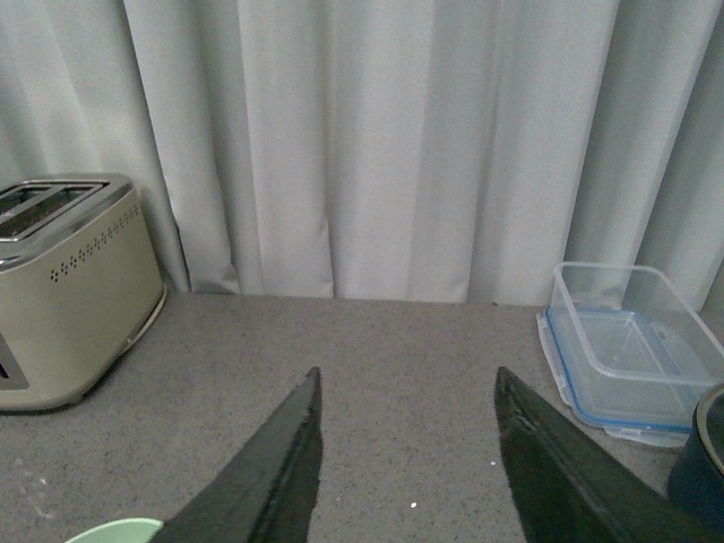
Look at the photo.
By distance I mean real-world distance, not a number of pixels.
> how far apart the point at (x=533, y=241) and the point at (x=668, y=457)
11.2in
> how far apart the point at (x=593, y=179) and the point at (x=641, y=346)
8.5in
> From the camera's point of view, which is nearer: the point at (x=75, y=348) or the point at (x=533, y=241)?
the point at (x=75, y=348)
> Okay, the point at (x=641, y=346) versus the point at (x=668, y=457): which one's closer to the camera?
the point at (x=668, y=457)
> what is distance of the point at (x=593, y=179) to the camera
22.4in
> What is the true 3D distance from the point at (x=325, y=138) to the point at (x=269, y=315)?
9.6in
